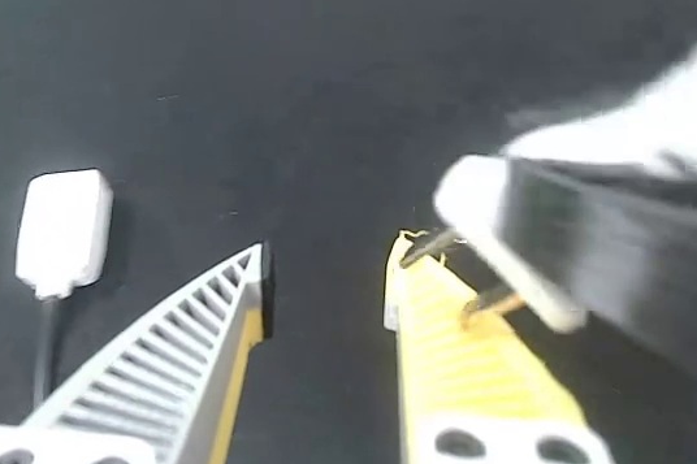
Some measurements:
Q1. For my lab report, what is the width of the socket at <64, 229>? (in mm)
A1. Approximately 39 millimetres

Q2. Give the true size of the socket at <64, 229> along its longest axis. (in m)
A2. Approximately 0.059 metres

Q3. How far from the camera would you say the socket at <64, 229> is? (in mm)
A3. Approximately 258 millimetres

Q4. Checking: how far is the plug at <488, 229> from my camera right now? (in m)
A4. Approximately 0.091 metres

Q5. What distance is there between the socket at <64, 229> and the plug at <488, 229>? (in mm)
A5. Approximately 213 millimetres

